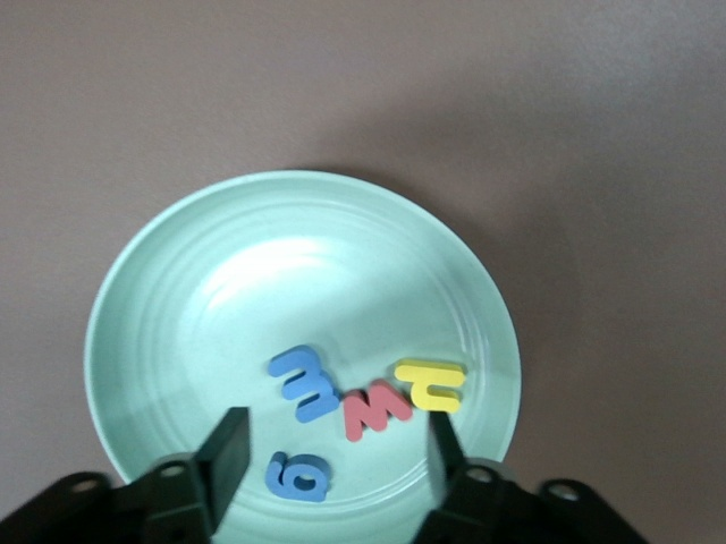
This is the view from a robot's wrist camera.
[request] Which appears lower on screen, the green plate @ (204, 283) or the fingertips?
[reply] The fingertips.
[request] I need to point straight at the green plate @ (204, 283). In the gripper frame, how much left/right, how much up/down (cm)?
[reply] 6.8 centimeters to the left; 5.4 centimeters up.
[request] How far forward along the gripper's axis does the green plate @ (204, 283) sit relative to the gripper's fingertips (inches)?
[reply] 2.1 inches.
